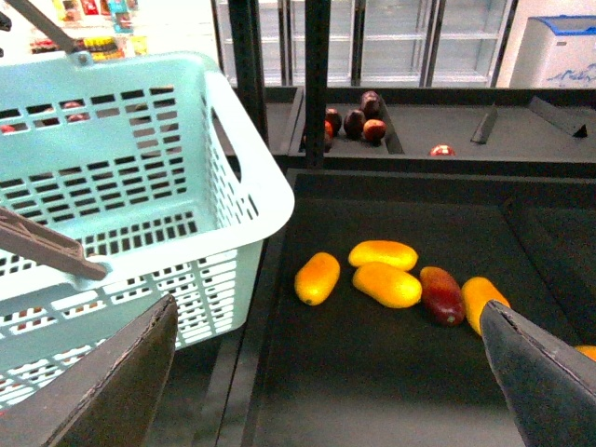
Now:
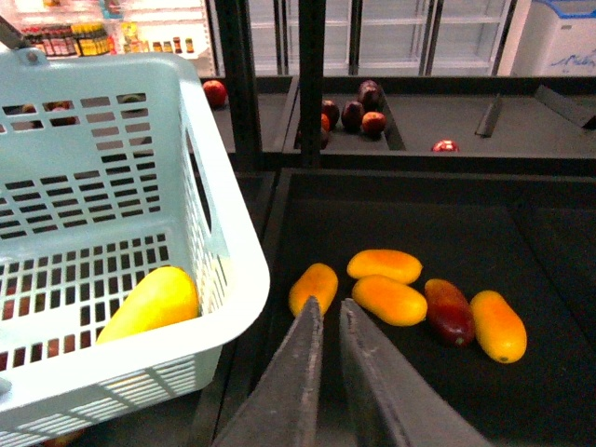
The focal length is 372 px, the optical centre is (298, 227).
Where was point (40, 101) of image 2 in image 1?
[88, 95]
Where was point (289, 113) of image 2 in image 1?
[294, 120]
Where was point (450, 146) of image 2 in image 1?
[446, 151]
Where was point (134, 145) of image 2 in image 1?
[164, 132]
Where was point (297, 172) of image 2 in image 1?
[302, 172]
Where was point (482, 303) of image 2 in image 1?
[472, 286]
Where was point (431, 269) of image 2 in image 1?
[427, 260]
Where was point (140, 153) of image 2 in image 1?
[169, 138]
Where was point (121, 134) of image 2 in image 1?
[153, 122]
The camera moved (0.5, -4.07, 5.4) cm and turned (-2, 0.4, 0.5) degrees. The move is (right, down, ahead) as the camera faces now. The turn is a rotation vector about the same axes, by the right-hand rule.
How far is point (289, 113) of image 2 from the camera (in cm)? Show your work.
Match in image 1: (294, 120)
Lens distortion: small
Without the rotation = (294, 120) rotated by (2, -0.4, -0.5) degrees = (290, 106)
Disparity in y = 106 - 113 = -7 px, too small to triangulate
Depth ~ 122.0 cm
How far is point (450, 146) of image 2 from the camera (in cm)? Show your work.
Match in image 1: (446, 151)
Lens distortion: small
Without the rotation = (446, 151) rotated by (2, -0.4, -0.5) degrees = (443, 136)
Disparity in y = 136 - 146 = -10 px
Pixels from centre = 136 - 227 = -91 px
Depth = (focal length * move down - pixels from centre * move ahead) / disparity = (372 * (-4.07) - (-91) * 5.4) / (-10) = (-1514.04 - (-491.4)) / (-10) = -1022.64 / (-10) = 102.3 cm
